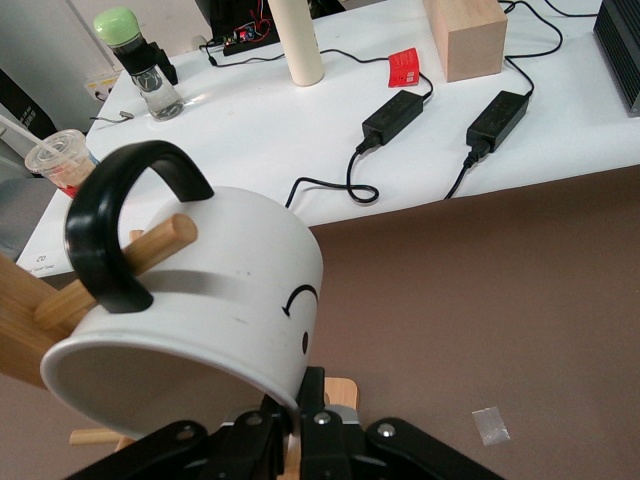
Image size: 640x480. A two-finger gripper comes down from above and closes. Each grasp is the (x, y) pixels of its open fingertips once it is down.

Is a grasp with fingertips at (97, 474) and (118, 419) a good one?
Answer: Yes

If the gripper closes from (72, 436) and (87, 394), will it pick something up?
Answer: No

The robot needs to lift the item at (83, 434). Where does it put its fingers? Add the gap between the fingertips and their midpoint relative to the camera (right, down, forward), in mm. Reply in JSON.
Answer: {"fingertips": [[103, 470], [118, 422]], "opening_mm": 31, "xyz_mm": [-154, 147, 280]}

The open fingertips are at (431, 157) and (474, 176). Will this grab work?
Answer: No

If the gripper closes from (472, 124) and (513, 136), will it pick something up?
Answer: Yes

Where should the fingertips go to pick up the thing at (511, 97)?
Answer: [[469, 121], [517, 139]]

